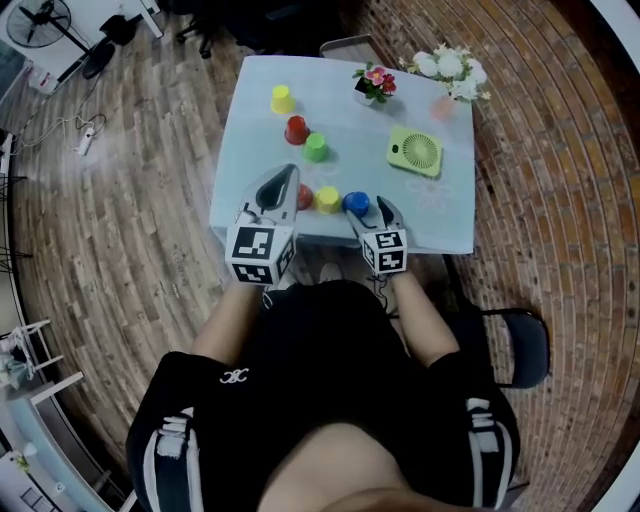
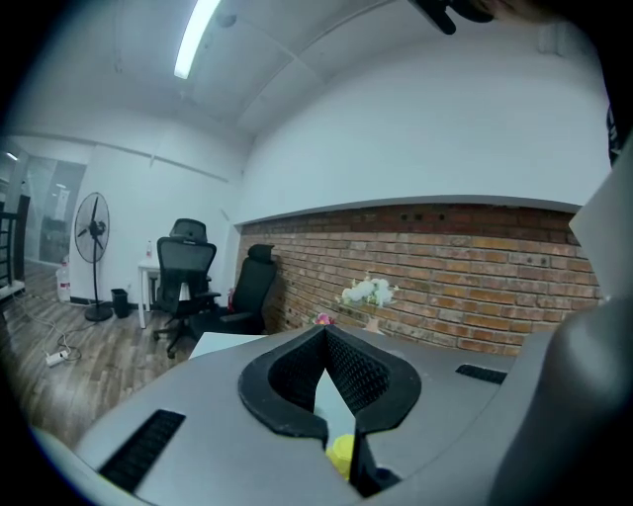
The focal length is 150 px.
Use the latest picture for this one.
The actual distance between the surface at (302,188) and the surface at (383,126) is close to 0.710 m.
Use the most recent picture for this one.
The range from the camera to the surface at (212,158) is 1.851 m.
